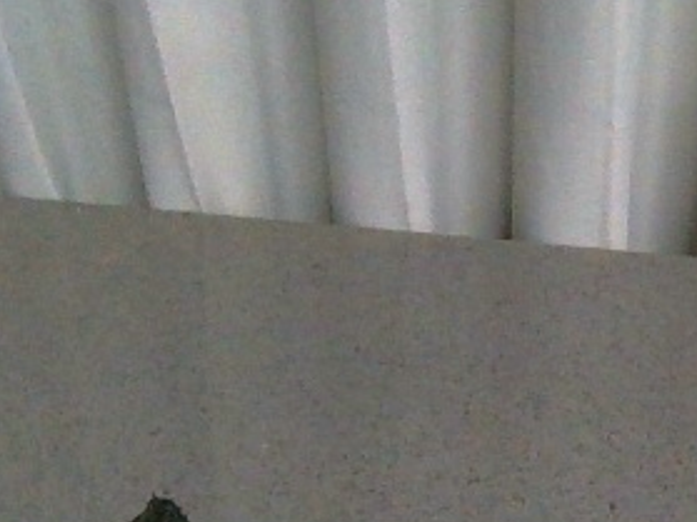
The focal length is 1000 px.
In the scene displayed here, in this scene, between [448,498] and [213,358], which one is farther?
[213,358]

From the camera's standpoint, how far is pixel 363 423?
0.517 m

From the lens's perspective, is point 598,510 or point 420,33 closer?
point 598,510

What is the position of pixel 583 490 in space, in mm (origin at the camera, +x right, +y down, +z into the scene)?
(111, 109, 456)

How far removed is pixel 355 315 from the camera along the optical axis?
2.036 ft

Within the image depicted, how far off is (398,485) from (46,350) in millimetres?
244

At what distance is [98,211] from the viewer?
79.3 cm

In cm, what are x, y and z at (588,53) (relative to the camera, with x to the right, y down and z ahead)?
(14.9, -12.8, 61.3)

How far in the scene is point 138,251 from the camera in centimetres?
72.5

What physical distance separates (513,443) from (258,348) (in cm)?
17.2

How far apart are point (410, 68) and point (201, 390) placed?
252mm

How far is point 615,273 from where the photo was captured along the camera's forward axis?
2.153 feet

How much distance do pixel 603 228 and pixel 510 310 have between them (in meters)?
0.113

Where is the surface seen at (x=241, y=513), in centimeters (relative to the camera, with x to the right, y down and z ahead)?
(-4.8, 11.6, 46.1)

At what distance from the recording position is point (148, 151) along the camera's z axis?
2.426 feet

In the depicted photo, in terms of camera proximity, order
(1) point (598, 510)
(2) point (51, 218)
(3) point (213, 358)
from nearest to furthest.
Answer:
(1) point (598, 510)
(3) point (213, 358)
(2) point (51, 218)

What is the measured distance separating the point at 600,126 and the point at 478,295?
136mm

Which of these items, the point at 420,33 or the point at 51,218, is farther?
the point at 51,218

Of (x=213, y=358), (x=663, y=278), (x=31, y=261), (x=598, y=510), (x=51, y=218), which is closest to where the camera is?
(x=598, y=510)

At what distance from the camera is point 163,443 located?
51.4cm

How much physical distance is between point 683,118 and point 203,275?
1.095ft

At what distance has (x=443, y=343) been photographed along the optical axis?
586 mm

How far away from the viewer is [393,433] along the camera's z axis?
508mm
